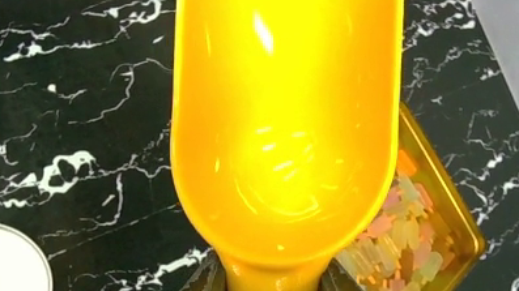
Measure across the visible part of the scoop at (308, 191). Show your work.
Real span ≈ 5.3 cm
Opposite edges: (175, 186), (384, 195)
Span in the image = √((384 - 175)² + (195 - 186)²) = 209 px
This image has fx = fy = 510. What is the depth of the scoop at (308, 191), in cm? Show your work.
Distance = focal length × real span / span in the image = 510 × 5.3 / 209 = 12.9 cm
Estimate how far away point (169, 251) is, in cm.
39.0
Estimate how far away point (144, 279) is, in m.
0.376
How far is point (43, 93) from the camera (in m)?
0.368
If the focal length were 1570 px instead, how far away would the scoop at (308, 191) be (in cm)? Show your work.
Distance = focal length × real span / span in the image = 1570 × 5.3 / 209 = 39.8 cm
